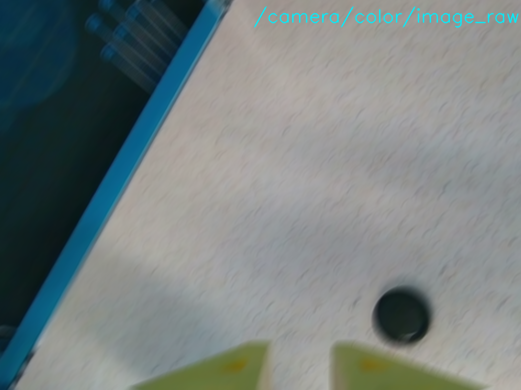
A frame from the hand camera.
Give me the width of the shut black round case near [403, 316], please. 4.7 cm
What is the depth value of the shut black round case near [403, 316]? 36.9 cm
